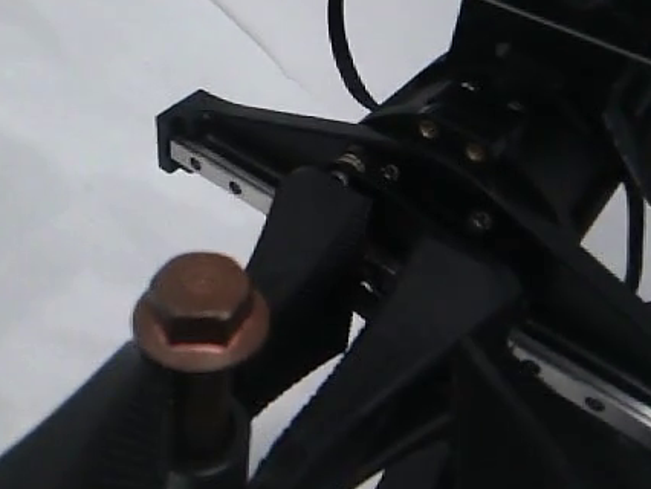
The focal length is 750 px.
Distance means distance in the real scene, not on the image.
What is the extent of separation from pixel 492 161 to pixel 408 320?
0.177ft

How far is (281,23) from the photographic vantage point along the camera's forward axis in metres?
0.824

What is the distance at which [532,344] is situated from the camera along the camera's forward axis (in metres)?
0.165

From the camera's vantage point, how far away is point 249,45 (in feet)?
2.688

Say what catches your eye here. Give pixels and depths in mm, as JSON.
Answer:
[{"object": "bolt", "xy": [200, 320], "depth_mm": 105}]

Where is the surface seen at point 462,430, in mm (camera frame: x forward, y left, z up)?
(114, -20, -27)

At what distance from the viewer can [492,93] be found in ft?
0.677

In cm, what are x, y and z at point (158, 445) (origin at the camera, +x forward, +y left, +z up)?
(11.1, 2.4, -2.9)

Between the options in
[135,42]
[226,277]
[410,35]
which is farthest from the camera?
[410,35]

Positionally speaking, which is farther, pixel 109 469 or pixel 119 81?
pixel 119 81

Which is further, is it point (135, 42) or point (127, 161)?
point (135, 42)

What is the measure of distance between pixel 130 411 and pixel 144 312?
0.016 metres

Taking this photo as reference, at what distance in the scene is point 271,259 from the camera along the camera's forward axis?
16.8 cm

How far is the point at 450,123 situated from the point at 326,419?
0.087 metres

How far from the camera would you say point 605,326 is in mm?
162

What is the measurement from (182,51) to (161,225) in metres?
0.241

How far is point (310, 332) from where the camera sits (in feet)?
0.566

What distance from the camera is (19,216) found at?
0.492 meters
